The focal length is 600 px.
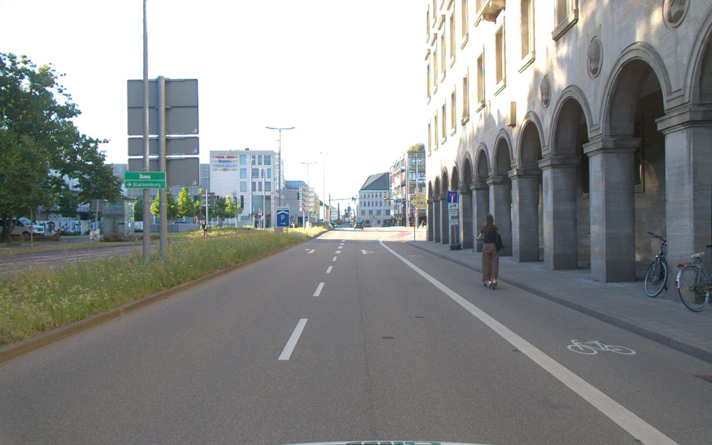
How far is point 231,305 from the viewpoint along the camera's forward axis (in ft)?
36.0

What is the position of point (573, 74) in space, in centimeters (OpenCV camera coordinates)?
(564, -367, 1600)

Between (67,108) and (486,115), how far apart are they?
38867mm

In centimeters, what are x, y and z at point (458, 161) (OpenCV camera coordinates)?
(536, -307, 3334)

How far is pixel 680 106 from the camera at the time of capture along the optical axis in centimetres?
1084

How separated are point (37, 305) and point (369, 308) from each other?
17.3 feet

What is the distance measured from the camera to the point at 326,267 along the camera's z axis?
20942mm

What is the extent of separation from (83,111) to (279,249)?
30.9m

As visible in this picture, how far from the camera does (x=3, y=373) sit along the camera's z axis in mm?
5889

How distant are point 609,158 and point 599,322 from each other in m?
5.67

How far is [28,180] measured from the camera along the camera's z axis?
39.0 metres

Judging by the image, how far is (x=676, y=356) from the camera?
7.10 metres

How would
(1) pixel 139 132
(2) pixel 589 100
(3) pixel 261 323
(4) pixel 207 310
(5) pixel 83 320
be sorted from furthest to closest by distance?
(1) pixel 139 132 → (2) pixel 589 100 → (4) pixel 207 310 → (3) pixel 261 323 → (5) pixel 83 320

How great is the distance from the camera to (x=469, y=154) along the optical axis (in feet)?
98.8

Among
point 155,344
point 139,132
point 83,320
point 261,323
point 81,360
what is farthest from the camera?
point 139,132

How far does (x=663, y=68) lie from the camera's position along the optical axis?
11288mm

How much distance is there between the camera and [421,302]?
1173 cm

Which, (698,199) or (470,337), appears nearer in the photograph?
(470,337)

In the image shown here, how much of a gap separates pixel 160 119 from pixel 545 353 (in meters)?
12.9

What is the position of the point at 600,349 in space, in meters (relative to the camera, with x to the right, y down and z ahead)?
(2.94, 1.54, 7.40)

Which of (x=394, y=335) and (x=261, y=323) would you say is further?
(x=261, y=323)

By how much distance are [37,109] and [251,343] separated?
46.9m
